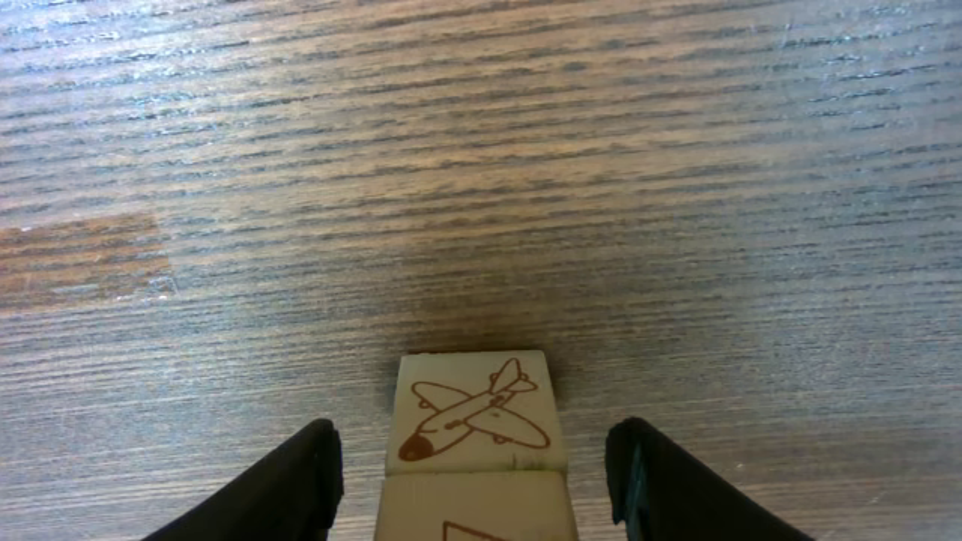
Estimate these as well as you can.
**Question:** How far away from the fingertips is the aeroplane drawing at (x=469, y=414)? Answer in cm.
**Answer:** 1 cm

